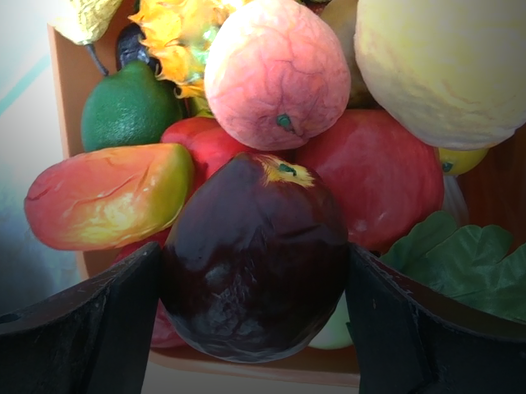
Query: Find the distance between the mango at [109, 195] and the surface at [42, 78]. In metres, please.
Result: 0.41 m
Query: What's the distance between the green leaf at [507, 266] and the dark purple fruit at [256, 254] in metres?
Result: 0.11 m
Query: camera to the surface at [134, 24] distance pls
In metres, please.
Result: 0.25 m
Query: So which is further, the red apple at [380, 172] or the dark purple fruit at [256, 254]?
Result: the red apple
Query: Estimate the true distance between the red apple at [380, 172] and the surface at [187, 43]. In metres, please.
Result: 0.12 m
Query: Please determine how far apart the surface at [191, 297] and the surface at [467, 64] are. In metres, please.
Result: 0.11 m
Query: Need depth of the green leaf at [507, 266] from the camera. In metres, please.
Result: 0.15 m
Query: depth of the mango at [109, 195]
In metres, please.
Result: 0.17 m
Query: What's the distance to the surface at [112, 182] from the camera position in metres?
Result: 0.17 m
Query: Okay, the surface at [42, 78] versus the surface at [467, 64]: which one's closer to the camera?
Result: the surface at [467, 64]
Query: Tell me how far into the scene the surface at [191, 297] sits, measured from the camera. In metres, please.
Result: 0.10 m
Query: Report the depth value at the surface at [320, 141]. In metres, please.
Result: 0.17 m
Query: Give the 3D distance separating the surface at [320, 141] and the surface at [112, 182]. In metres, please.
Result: 0.10 m
